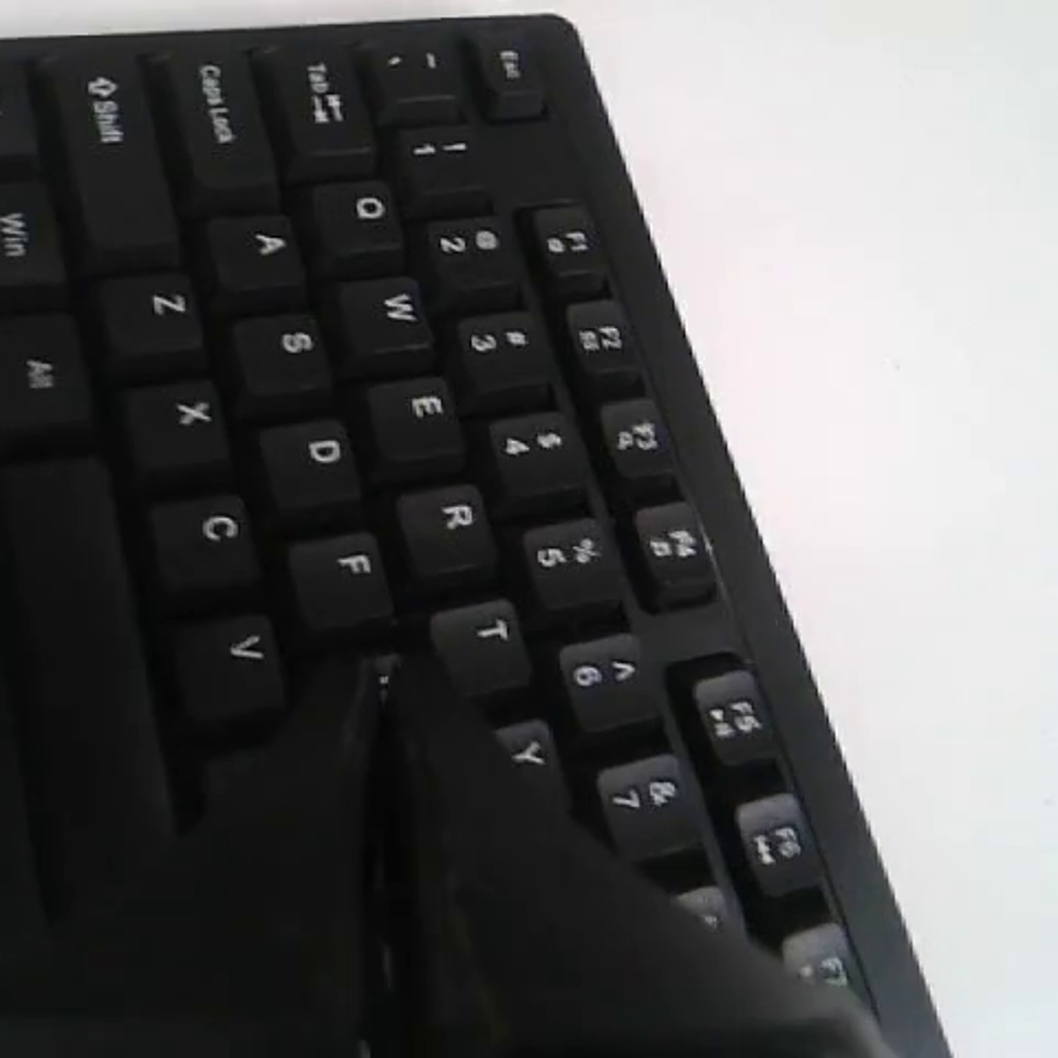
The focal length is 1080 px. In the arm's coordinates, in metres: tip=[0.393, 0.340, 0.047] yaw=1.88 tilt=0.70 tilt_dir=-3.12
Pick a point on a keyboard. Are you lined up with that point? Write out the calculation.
Keyboard: pixel (329, 441)
Going straight down, the gripper lands at: (312, 797)
Offset right in the image ≈ 0.001 m
Offset up in the image ≈ 0.054 m
Image right, in the arm's axes = (cos(yaw), sin(yaw)) = (cos(1.88), sin(1.88)) = (-0.304, 0.953)
Image up, in the arm's axes = (-sin(yaw), cos(yaw)) = (-0.953, -0.304)
Move = offset right × image right + offset up × image up = 0.001 × (-0.304, 0.953) + 0.054 × (-0.953, -0.304) = (-0.052, -0.015) m
Target = tip + move = (0.393, 0.340) + (-0.052, -0.015) = (0.341, 0.325) m
Length of the move = √((-0.052)² + (-0.015)²) = 0.054 m
Lined up (within 0.02 m)? 0.054 ≥ 0.02, so no
